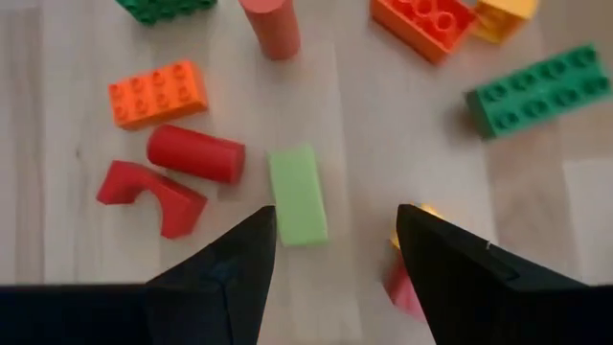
(1) Which answer, right or left, is the mistaken side of the gripper where the orange brick at pixel x=157, y=93 sits in the camera view?
Solution: Right.
(2) Scanning the gripper left-to-right across the camera view, does it line up with the orange brick at pixel x=157, y=93 after or before crossing where it is now?
Solution: Before.
(3) As a shutter curtain closes across the frame starting from the right, which is hidden last, the red arch or the light green block at pixel x=298, y=195?
Solution: The red arch.
(4) If you cropped inward from the left edge of this photo, which would be cut off first, the red arch or the light green block at pixel x=298, y=195?
Solution: The red arch.
(5) In pixel coordinates with the origin at the top-left and y increasing downward, which has the smaller y value: the red arch or the orange brick at pixel x=157, y=93?
Solution: The orange brick.
(6) Nudging the red cylinder at pixel x=196, y=152 sideways with fingers on its right side in the camera's view: away from the gripper or toward the gripper?
Solution: Away from the gripper.
